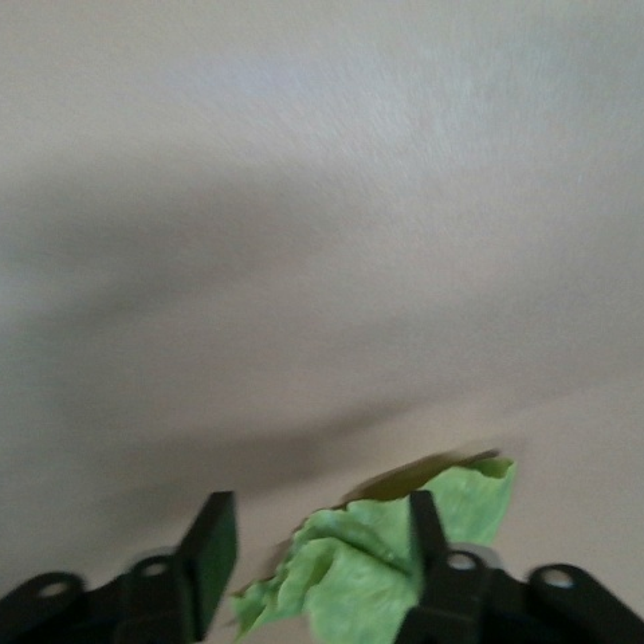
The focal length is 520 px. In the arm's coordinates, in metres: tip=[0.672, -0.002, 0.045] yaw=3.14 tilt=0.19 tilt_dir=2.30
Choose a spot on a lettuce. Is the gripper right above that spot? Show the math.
Lettuce: pixel (366, 570)
Spot straight below the gripper: (311, 435)
Error right in the picture ≈ 0.022 m
Error up in the picture ≈ -0.065 m
Picture right, in the arm's axes = (cos(yaw), sin(yaw)) = (cos(3.14), sin(3.14)) = (-1.000, 0.002)
Picture up, in the arm's axes = (-sin(yaw), cos(yaw)) = (-0.002, -1.000)
Move = error right × picture right + error up × picture up = 0.022 × (-1.000, 0.002) + (-0.065) × (-0.002, -1.000) = (-0.022, 0.065) m
New position = tip + move = (0.672, -0.002) + (-0.022, 0.065) = (0.650, 0.063) m
Distance to move = √((-0.022)² + 0.065²) = 0.069 m
Lined up (within 0.02 m)? 0.069 ≥ 0.02, so no
